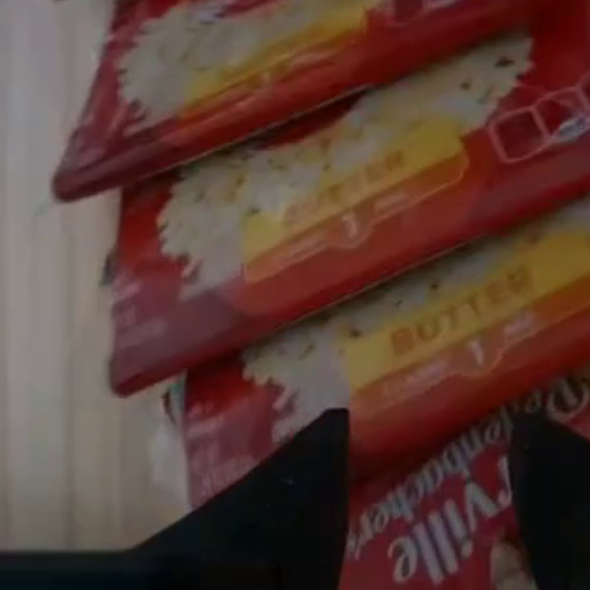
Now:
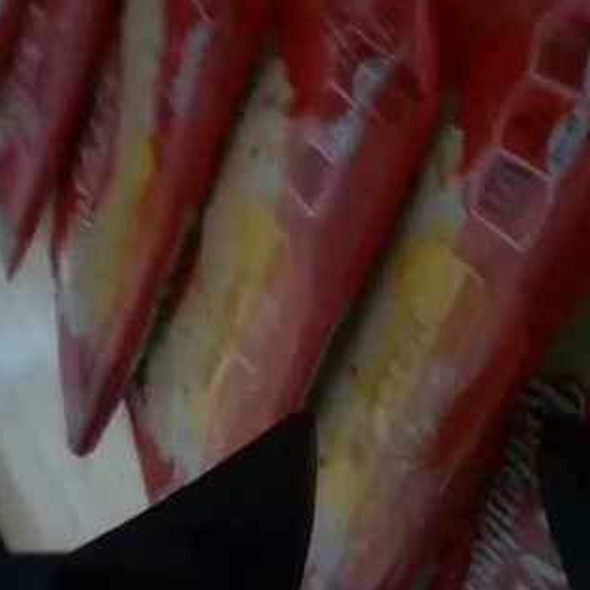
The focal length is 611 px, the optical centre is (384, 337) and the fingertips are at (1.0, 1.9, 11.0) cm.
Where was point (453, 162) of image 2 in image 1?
out of view
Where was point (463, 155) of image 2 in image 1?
out of view
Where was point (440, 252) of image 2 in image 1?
[581, 245]
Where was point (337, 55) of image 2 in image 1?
out of view
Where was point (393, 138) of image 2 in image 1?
out of view
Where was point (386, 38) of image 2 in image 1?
out of view
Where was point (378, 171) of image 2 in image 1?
[578, 168]
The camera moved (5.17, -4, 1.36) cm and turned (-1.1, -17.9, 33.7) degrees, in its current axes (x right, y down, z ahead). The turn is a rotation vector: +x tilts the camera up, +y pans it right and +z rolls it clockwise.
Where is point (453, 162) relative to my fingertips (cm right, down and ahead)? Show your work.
In image 1: out of view, so can't triangulate
Estimated depth: about 9.7 cm
Right of the camera = (x - centre x) * depth / focal length = (453 - 384) * 9.7 / 611 = 1.1 cm
Down from the camera = (y - centre y) * depth / focal length = (162 - 337) * 9.7 / 611 = -2.8 cm
Offset = (right, down, depth) - fingertips = (1.1, -2.8, 9.7) - (1.0, 1.9, 11.0) = (0.1, -4.7, -1.3) cm
Between the fingers? no
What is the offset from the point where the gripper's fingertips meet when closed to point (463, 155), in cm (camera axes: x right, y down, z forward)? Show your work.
In image 1: out of view, so can't triangulate
Estimated depth: about 9.5 cm
Right of the camera = (x - centre x) * depth / focal length = (463 - 384) * 9.5 / 611 = 1.2 cm
Down from the camera = (y - centre y) * depth / focal length = (155 - 337) * 9.5 / 611 = -2.8 cm
Offset = (right, down, depth) - fingertips = (1.2, -2.8, 9.5) - (1.0, 1.9, 11.0) = (0.2, -4.7, -1.5) cm
Between the fingers? no
